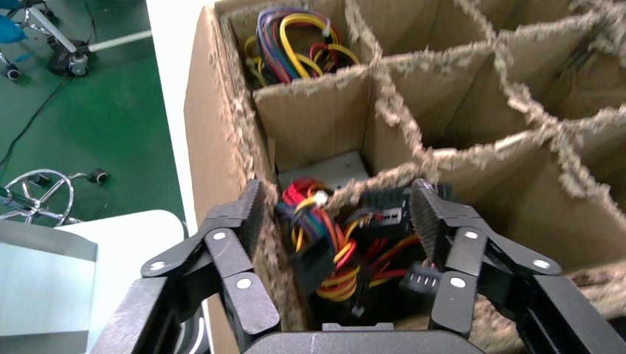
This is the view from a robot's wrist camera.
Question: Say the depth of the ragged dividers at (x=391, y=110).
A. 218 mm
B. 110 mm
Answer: A

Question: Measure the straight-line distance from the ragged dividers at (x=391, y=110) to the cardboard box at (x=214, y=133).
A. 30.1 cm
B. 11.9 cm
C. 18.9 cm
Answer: B

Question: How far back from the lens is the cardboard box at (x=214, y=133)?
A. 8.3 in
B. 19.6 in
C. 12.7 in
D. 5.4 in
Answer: A

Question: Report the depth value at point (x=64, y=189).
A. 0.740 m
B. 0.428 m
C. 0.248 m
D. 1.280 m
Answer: D

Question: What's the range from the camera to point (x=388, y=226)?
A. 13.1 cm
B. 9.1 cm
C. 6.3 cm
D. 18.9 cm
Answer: D

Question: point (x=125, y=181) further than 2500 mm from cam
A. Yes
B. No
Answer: B

